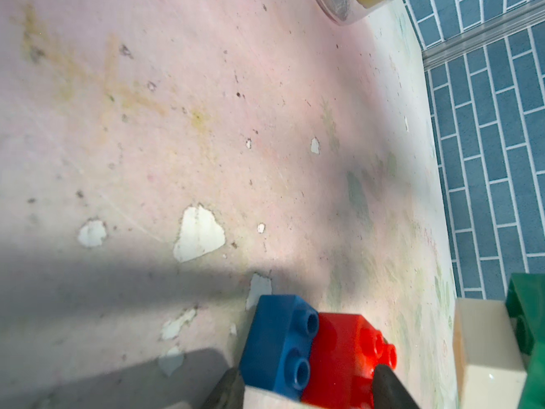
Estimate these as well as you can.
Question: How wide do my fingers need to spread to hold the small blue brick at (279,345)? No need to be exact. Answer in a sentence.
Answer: The breadth of the small blue brick at (279,345) is about 24 mm.

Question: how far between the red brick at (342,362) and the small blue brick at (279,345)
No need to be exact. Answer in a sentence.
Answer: The distance from the red brick at (342,362) to the small blue brick at (279,345) is 23 mm.

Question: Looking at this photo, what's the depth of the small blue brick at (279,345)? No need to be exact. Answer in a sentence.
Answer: Seen from the camera, the small blue brick at (279,345) lies at a depth of 95 mm.

